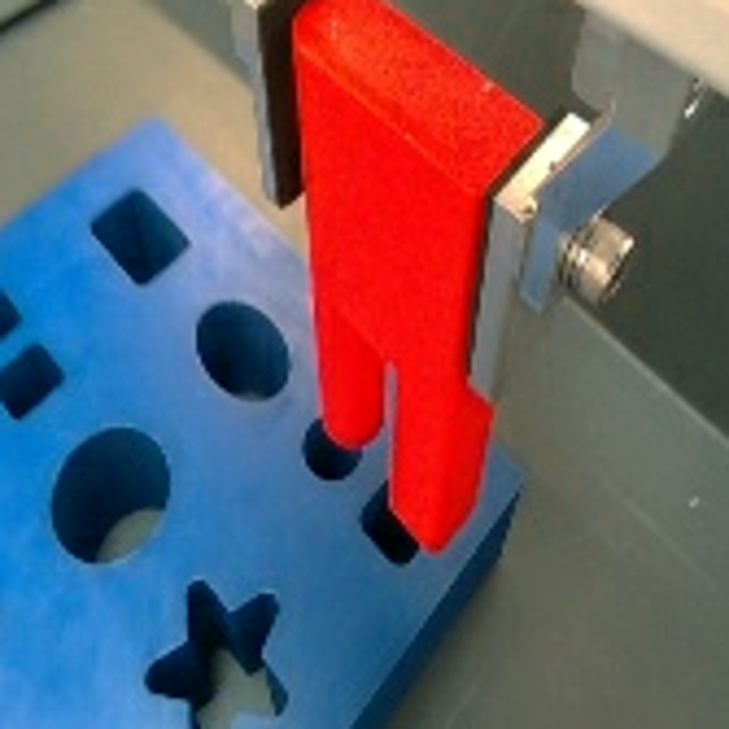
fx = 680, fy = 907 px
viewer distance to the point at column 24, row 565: 23 cm
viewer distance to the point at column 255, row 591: 23 cm
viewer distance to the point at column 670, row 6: 7 cm
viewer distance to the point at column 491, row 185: 11 cm
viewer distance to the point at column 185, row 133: 41 cm
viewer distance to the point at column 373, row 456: 25 cm
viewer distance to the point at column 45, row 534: 24 cm
